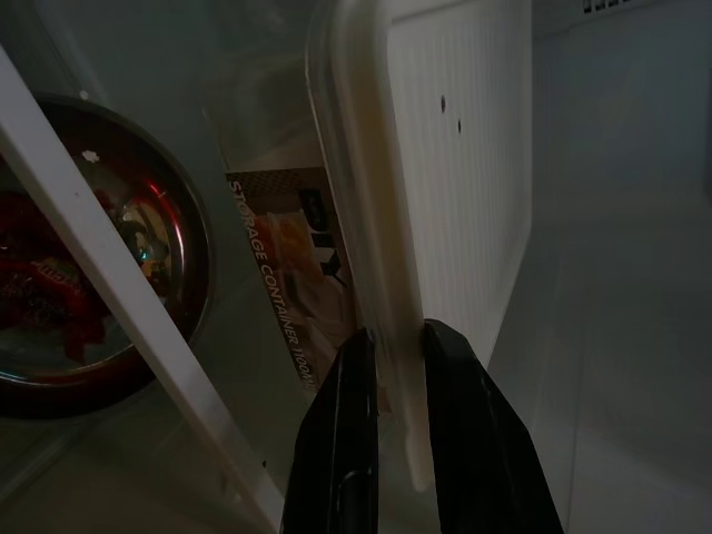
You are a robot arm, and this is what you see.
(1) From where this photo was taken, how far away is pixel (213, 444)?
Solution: 11.3 centimeters
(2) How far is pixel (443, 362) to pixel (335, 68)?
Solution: 6.1 centimeters
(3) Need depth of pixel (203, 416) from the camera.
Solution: 11.0 centimeters
